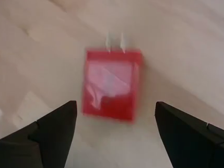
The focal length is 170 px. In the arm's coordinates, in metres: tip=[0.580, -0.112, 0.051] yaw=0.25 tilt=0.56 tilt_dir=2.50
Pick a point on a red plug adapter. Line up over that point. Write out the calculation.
Red plug adapter: pixel (112, 84)
Spot straight below the gripper: (125, 105)
Gap right in the picture ≈ -0.010 m
Gap up in the picture ≈ 0.017 m
Picture right, in the arm's axes = (cos(yaw), sin(yaw)) = (cos(0.25), sin(0.25)) = (0.969, 0.247)
Picture up, in the arm's axes = (-sin(yaw), cos(yaw)) = (-0.247, 0.969)
Move = gap right · picture right + gap up · picture up = -0.010 · (0.969, 0.247) + 0.017 · (-0.247, 0.969) = (-0.014, 0.014) m
Goal = tip + move = (0.580, -0.112) + (-0.014, 0.014) = (0.566, -0.098) m
Distance to move = √((-0.014)² + 0.014²) = 0.01980 m
Lined up before the move (within 0.02 m)? 0.01980 < 0.02, so yes
